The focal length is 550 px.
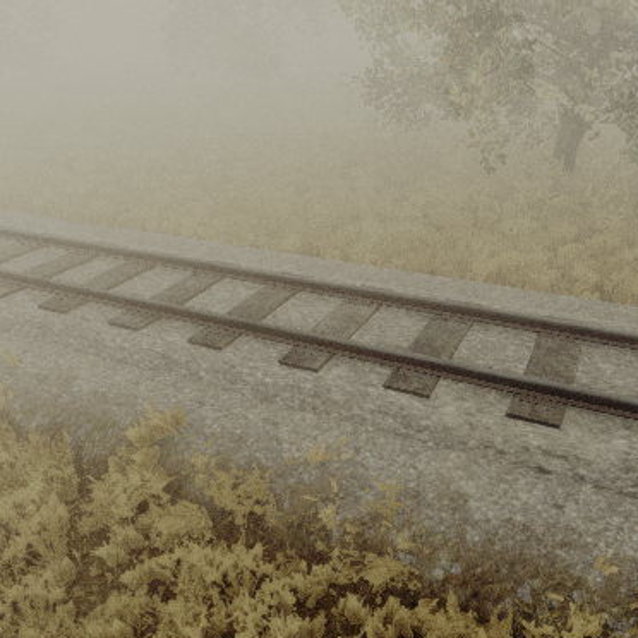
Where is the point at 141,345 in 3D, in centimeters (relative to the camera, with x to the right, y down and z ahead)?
(-233, 41, 748)

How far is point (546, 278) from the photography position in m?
9.15

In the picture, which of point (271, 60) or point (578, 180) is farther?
point (271, 60)

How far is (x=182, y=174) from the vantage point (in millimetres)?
17523

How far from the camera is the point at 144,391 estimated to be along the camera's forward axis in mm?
6707

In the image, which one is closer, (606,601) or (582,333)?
(606,601)

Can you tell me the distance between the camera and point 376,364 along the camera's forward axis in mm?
6678

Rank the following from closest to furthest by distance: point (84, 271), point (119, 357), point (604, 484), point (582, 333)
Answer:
1. point (604, 484)
2. point (582, 333)
3. point (119, 357)
4. point (84, 271)

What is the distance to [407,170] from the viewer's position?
1618 cm

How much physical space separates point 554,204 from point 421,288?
19.0 ft

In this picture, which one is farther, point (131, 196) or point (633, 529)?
point (131, 196)

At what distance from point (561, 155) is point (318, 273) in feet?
35.0

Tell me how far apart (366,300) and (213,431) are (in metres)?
3.23

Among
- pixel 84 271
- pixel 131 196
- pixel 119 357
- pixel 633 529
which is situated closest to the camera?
pixel 633 529

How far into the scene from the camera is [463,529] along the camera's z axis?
454 cm

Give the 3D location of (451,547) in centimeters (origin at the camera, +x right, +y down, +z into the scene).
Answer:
(115, 199, 445)

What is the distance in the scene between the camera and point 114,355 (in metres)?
7.47

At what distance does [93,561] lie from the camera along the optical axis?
5092 mm

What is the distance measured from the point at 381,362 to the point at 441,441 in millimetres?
1408

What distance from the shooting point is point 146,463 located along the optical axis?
5.69m

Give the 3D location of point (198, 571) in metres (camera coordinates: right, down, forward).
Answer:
(-1.04, 2.19, 4.55)

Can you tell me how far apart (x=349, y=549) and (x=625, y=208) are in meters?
12.0
